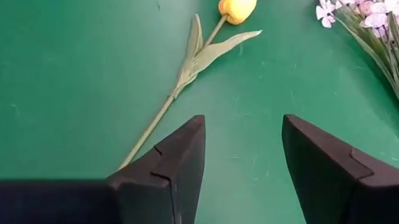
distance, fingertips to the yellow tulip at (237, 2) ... 191 millimeters
